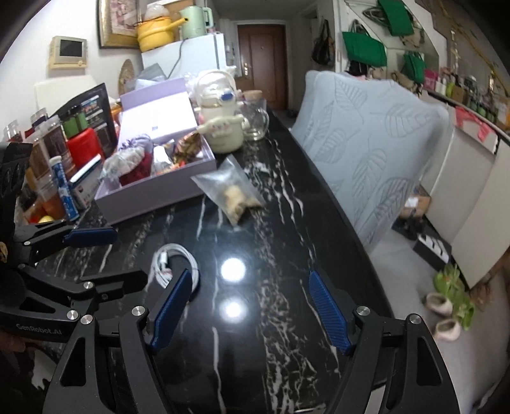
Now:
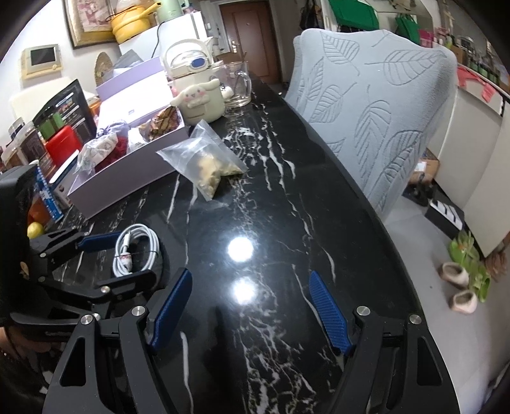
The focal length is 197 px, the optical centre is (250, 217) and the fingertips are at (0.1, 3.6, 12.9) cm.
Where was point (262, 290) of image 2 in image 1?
[277, 297]
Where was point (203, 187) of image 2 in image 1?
[229, 214]
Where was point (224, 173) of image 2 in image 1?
[247, 205]
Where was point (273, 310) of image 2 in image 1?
[286, 311]
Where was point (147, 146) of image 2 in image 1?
[180, 171]
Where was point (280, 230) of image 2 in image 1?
[291, 254]
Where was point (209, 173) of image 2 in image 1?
[235, 203]
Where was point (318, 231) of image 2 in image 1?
[319, 257]
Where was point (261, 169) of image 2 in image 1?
[276, 204]
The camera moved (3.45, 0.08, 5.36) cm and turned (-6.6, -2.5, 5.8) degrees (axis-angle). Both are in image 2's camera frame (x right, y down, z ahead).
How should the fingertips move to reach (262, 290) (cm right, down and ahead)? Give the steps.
Same point in image 1: (277, 297)
Lens distortion: too large to triangulate
Depth by eye ~ 14.1 cm
Right of the camera ~ 0.8 cm
Down from the camera ~ 5.6 cm
From the fingertips = (right, down, depth) - fingertips = (0.8, 5.6, 14.1) - (0.1, 3.6, 12.9) = (0.7, 2.0, 1.2) cm
If I closed now, would that point be between the fingertips? no
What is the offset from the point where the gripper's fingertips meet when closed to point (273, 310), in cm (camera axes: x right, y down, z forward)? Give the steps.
Same point in image 1: (286, 311)
Lens distortion: too large to triangulate
Depth by eye ~ 12.9 cm
Right of the camera ~ 1.7 cm
Down from the camera ~ 6.7 cm
From the fingertips = (right, down, depth) - fingertips = (1.7, 6.7, 12.9) - (0.1, 3.6, 12.9) = (1.6, 3.1, 0.0) cm
If I closed now, would that point be between the fingertips? no
